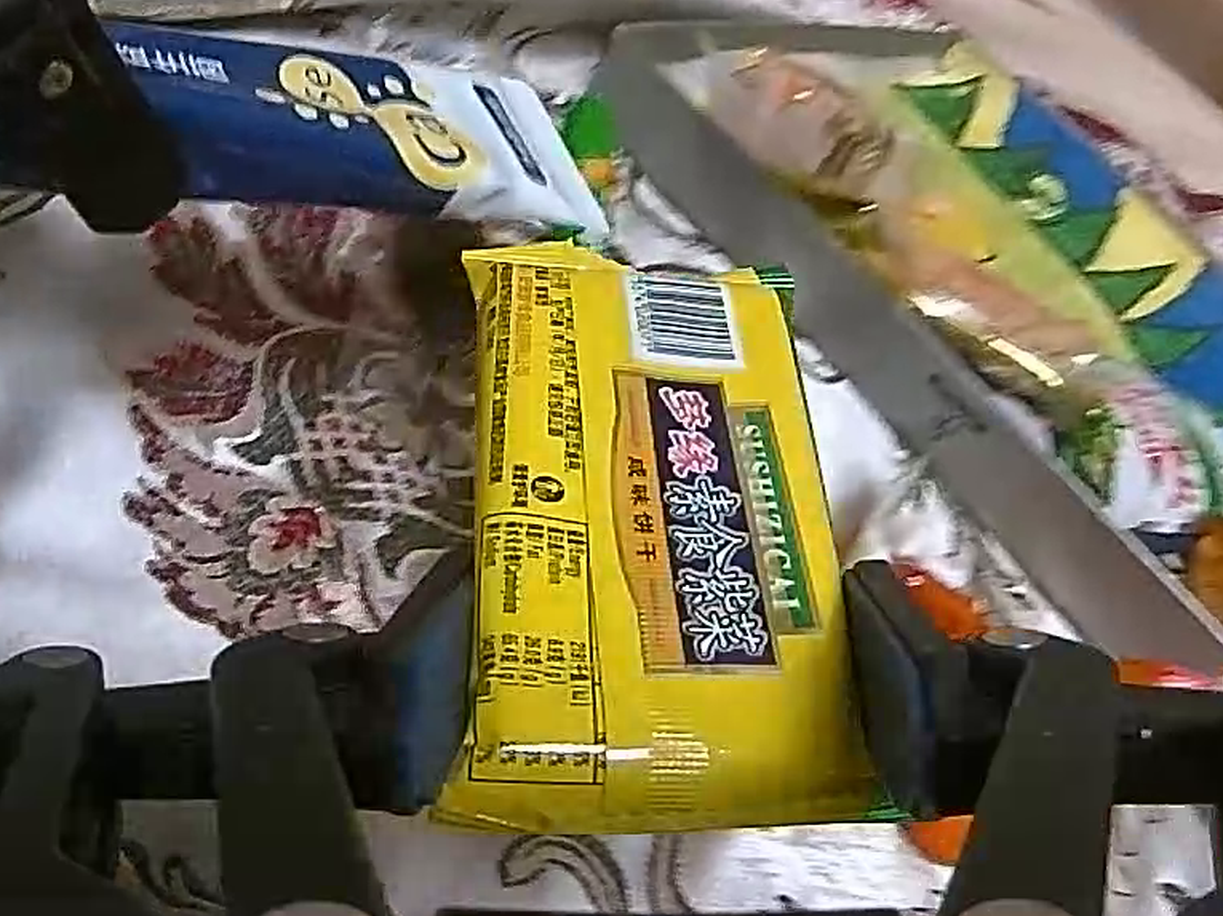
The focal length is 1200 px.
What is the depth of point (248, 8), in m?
0.321
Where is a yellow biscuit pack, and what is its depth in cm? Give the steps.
Location: (657, 571)
Opposite edges: (475, 536), (832, 543)
Span in the image = sqrt((832 - 475)^2 + (543 - 536)^2) = 357 px
Actual span ≈ 4.3 cm
Depth = focal length * actual span / span in the image = 1200 * 4.3 / 357 = 14.5 cm
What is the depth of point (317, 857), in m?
0.062
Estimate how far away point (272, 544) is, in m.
0.239
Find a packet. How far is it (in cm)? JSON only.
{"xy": [240, 125], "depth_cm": 17.3}
